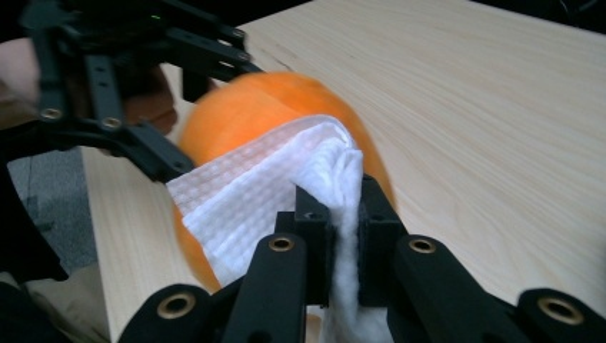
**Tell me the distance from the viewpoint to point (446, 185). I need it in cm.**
24.8 centimetres

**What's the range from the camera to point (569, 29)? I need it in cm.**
39.7 centimetres

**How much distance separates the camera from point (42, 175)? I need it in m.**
1.406 metres

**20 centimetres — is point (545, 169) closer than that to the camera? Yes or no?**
no

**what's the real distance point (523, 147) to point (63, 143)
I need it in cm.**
32.2 centimetres

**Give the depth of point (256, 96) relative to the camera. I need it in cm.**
13.7 centimetres

